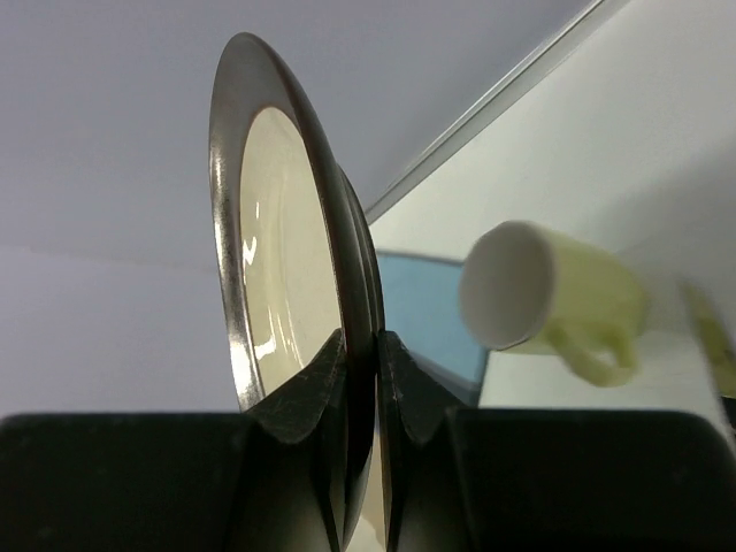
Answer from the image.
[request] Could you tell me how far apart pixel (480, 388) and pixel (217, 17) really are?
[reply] That's roughly 423 mm.
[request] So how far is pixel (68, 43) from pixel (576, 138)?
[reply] It comes to 477 mm.
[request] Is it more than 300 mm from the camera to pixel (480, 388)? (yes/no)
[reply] Yes.
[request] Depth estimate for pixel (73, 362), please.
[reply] Looks like 794 mm.
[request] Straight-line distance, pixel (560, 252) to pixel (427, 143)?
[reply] 364 mm or so.
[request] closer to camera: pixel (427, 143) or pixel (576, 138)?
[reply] Pixel (576, 138), by the look of it.
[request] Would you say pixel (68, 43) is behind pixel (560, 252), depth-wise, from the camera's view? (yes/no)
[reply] Yes.
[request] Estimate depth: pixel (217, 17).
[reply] About 408 mm from the camera.
